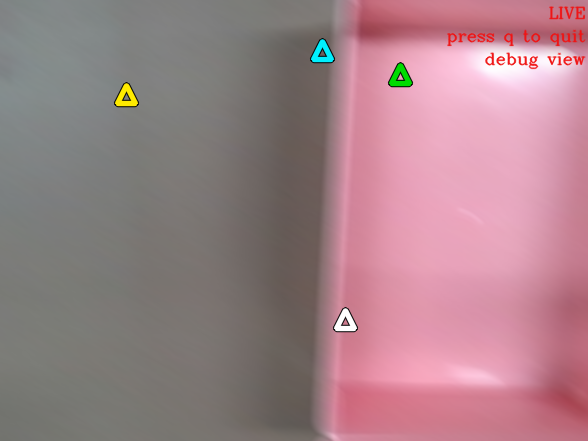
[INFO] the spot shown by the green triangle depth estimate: 58.5 cm.
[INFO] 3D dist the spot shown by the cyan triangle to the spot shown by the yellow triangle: 16.1 cm.
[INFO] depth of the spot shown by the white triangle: 60.8 cm.
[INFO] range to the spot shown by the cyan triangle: 58.2 cm.
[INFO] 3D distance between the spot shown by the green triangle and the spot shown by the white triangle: 20.8 cm.
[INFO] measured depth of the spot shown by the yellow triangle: 58.2 cm.
